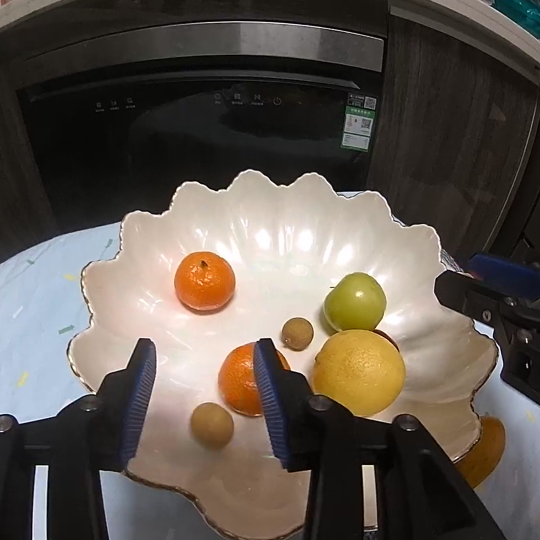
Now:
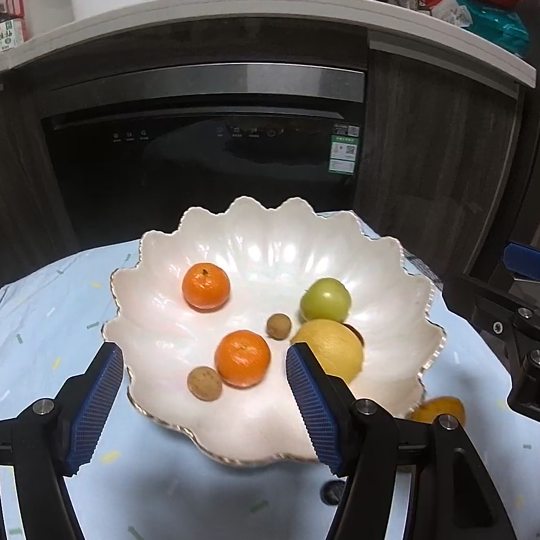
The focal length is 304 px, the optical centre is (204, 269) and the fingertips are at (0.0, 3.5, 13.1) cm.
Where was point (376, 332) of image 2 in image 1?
[413, 341]
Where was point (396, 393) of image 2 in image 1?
[445, 420]
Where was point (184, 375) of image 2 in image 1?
[180, 404]
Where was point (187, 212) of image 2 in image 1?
[181, 188]
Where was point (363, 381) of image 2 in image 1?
[405, 404]
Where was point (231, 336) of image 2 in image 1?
[240, 349]
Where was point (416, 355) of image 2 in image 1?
[464, 373]
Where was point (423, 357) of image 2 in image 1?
[473, 376]
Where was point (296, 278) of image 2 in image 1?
[312, 271]
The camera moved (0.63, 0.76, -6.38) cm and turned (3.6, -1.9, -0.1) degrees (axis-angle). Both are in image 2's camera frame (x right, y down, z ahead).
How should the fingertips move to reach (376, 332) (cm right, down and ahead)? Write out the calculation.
Same point in image 1: (413, 341)
Lens distortion: too large to triangulate
Depth ≈ 25.1 cm
Right of the camera ≈ 16.3 cm
Down from the camera ≈ 6.0 cm
From the fingertips = (right, down, depth) − fingertips = (16.3, 6.0, 25.1) − (0.0, 3.5, 13.1) = (16.3, 2.5, 12.0) cm
If I closed now, would that point be between the fingertips? no
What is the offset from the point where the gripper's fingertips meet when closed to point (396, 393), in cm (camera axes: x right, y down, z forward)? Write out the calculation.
Same point in image 1: (445, 420)
Lens distortion: too large to triangulate
Depth ≈ 17.4 cm
Right of the camera ≈ 13.8 cm
Down from the camera ≈ 8.9 cm
From the fingertips = (right, down, depth) − fingertips = (13.8, 8.9, 17.4) − (0.0, 3.5, 13.1) = (13.8, 5.4, 4.3) cm
If I closed now, would that point be between the fingertips? no
